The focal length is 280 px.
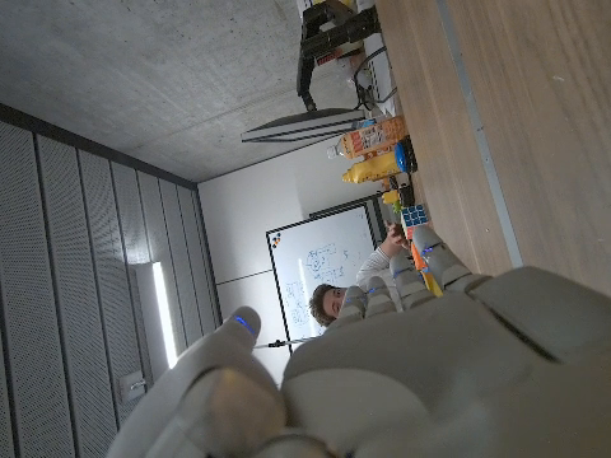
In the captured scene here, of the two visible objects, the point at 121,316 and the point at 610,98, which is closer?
the point at 610,98

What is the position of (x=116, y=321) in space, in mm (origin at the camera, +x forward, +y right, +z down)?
(1568, -1030, 468)

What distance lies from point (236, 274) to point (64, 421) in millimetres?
1382

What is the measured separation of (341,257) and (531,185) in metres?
1.84

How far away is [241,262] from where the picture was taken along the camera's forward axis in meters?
2.48

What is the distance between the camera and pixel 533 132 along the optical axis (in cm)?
17.7

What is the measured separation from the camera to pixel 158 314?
1712 millimetres

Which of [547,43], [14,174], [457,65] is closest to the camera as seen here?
[547,43]

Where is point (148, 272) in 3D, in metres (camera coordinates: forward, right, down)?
(1.771, -0.964, 0.253)

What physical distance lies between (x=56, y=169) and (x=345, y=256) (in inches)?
67.01

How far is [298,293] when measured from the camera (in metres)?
2.06

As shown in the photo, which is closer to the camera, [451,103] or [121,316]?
[451,103]

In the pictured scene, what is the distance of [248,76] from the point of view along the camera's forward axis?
5.144 feet

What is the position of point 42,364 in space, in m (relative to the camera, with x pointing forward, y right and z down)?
(1.210, -1.101, 0.527)

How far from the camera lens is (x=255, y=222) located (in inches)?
98.38

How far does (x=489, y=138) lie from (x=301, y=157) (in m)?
2.31

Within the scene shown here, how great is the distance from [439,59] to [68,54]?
1511 mm

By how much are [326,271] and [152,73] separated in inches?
56.90

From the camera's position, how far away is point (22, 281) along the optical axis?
4.036ft

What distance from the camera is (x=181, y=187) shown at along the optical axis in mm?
2395

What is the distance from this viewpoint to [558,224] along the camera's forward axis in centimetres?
17.2

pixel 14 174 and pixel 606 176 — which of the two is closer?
pixel 606 176

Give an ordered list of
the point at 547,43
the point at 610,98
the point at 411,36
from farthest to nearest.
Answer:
the point at 411,36 > the point at 547,43 > the point at 610,98
